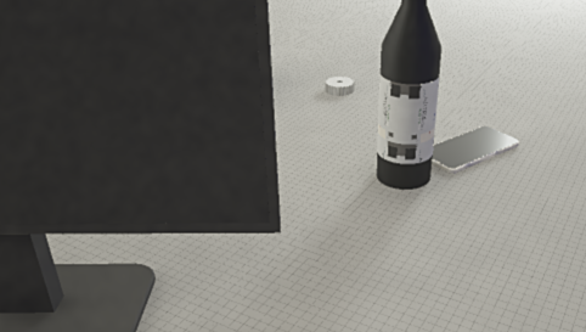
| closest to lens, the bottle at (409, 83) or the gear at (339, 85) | the bottle |
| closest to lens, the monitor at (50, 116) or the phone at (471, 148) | the monitor |
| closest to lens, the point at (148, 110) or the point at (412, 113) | the point at (148, 110) |
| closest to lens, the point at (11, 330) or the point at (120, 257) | the point at (11, 330) |
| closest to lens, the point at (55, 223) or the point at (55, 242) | the point at (55, 223) |
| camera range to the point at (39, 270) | 61 cm |
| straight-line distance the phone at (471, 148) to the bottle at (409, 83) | 21 cm |
